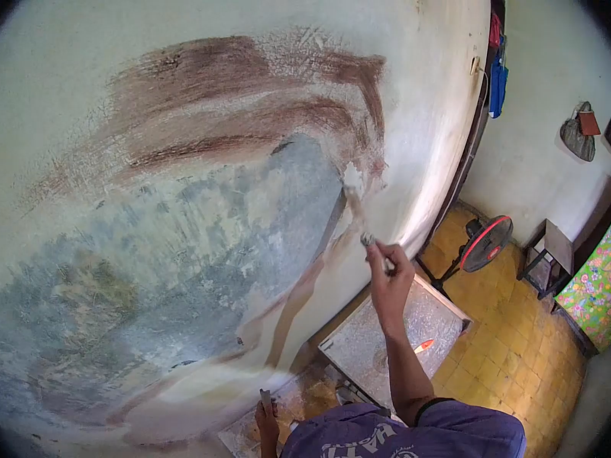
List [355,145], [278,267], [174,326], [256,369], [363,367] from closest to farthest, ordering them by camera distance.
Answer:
[174,326] → [355,145] → [278,267] → [256,369] → [363,367]

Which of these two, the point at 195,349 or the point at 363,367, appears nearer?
the point at 195,349

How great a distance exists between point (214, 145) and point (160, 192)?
0.065m

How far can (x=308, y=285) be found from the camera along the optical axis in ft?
1.721

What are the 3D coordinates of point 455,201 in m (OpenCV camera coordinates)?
(1.617, -0.293, 2.135)

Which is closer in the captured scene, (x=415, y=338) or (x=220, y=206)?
(x=220, y=206)

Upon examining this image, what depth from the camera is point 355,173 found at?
39.2cm

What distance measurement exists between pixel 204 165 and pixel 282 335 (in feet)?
1.808

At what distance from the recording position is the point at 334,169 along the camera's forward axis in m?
0.342

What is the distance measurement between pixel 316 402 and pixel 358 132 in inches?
59.39

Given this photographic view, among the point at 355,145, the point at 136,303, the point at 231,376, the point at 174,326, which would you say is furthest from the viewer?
the point at 231,376

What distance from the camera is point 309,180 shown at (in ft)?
1.042

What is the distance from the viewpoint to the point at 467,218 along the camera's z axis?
202.5 centimetres

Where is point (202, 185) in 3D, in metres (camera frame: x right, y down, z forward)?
(-0.098, -0.041, 0.205)

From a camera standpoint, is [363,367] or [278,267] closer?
[278,267]

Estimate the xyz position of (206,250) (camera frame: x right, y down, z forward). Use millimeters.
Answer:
(-115, 25, 254)

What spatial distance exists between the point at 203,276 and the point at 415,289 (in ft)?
3.065

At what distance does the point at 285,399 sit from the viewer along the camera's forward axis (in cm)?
120.4

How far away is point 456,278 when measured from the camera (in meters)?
1.655

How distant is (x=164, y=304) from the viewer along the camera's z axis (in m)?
0.246

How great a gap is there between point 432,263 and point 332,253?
1.626 metres

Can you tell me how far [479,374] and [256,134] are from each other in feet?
6.602

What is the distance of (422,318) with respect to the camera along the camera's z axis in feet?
2.779
